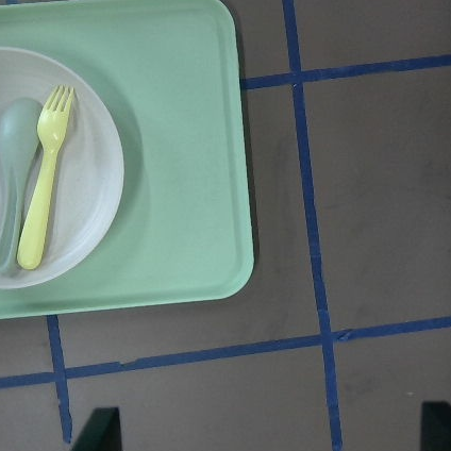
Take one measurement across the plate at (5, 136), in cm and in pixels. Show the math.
True span ≈ 20.2 cm
Opposite edges: (5, 47), (5, 287)
Span in the image = 287 - 47 = 240 px
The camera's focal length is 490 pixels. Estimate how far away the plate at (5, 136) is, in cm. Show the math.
Distance = focal length × true span / span in the image = 490 × 20.2 / 240 = 41.2 cm
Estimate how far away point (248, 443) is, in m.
0.462
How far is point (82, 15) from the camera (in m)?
0.428
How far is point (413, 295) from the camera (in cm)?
46.1
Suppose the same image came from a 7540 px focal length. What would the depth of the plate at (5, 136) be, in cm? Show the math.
Distance = focal length × true span / span in the image = 7540 × 20.2 / 240 = 634.6 cm
